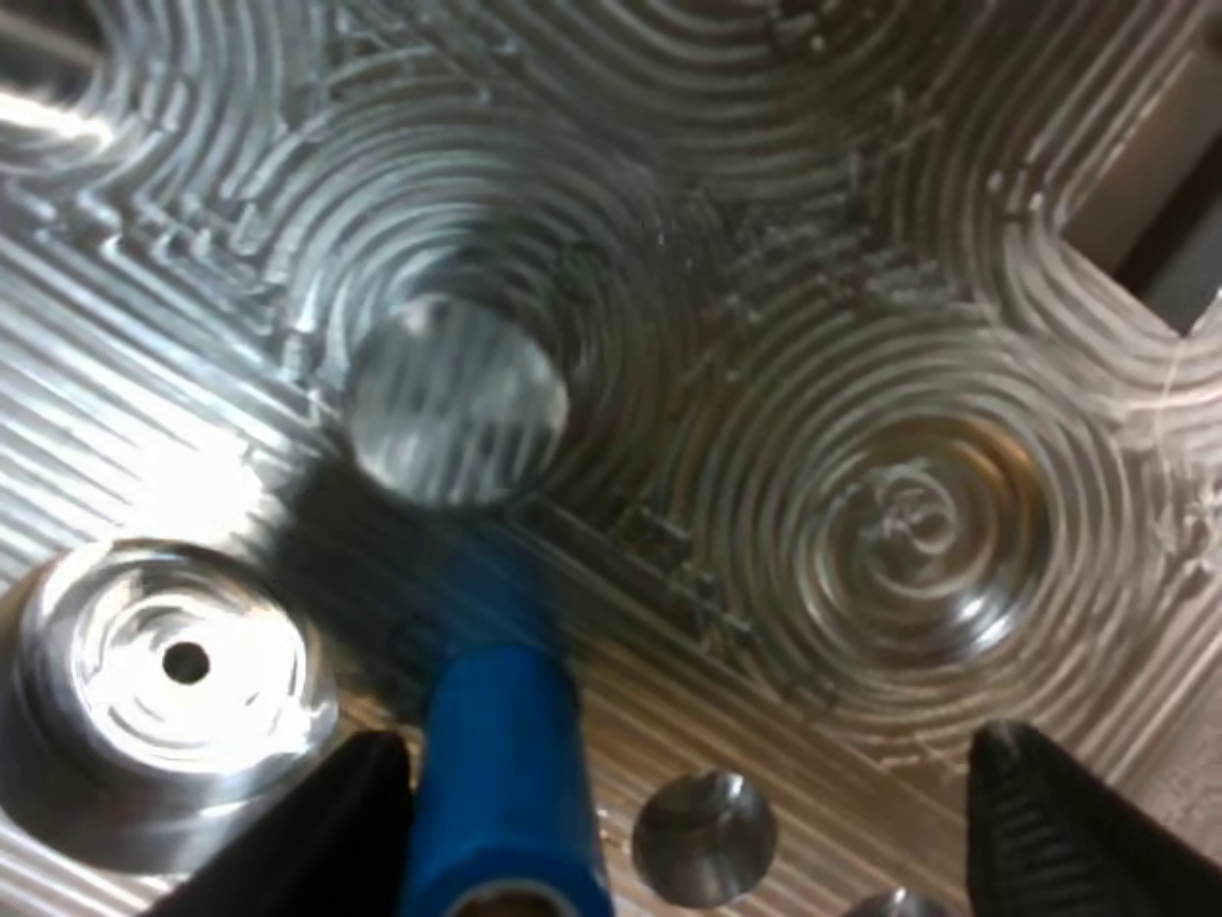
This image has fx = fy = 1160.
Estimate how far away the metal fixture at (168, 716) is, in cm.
14.5
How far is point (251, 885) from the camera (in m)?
0.079
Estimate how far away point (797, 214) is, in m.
0.133
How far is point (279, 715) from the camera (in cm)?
13.9
